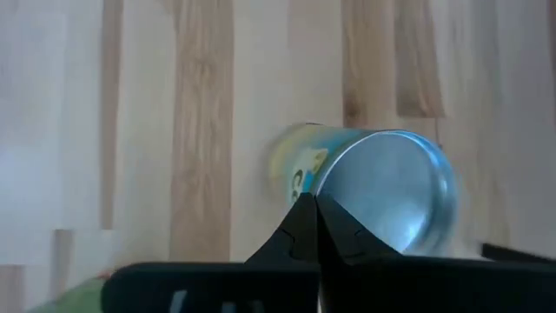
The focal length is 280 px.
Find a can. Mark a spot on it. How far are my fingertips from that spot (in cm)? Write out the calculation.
Where the fingertips would meet: pixel (307, 205), depth ≈ 10.9 cm
Can: pixel (380, 169), depth ≈ 13.0 cm
Ahead = object depth - fingertip depth = 13.0 - 10.9 = 2.1 cm
Right of the fingertips ≈ 3.6 cm
Down from the fingertips ≈ -1.3 cm
Distance = √(ahead² + right² + down²) = √(2.1² + 3.6² + (-1.3)²) = 4.4 cm
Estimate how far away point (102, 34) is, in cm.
21.7
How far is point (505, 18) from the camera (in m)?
0.23
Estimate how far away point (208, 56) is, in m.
0.22
